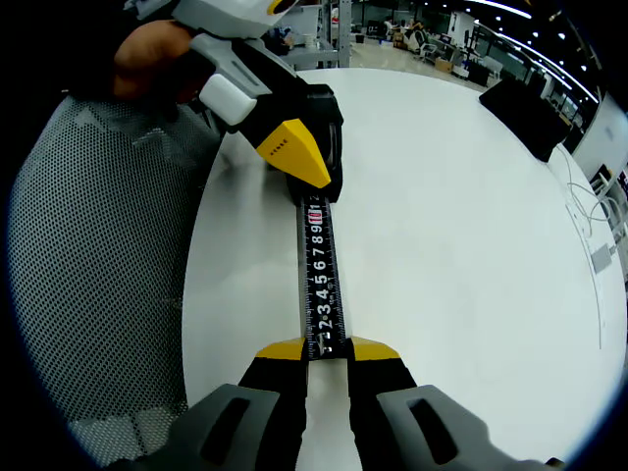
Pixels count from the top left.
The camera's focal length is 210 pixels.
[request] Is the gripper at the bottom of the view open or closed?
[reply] Closed on the tape's end.
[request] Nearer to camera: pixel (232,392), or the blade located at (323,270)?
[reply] Pixel (232,392)
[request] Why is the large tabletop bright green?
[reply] It is white, not green.
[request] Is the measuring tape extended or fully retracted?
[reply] The measuring tape is partly extended.
